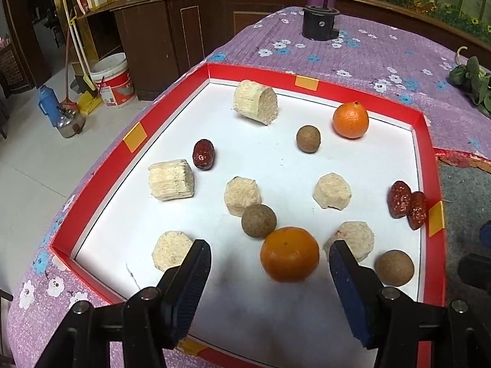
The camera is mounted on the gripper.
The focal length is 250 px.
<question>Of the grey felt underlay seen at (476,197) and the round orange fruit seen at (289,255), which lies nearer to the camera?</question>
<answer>the round orange fruit</answer>
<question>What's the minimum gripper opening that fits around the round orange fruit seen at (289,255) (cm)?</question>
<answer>approx. 3.3 cm</answer>
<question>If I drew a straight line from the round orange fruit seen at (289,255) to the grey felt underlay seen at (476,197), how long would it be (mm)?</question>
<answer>approx. 204 mm</answer>
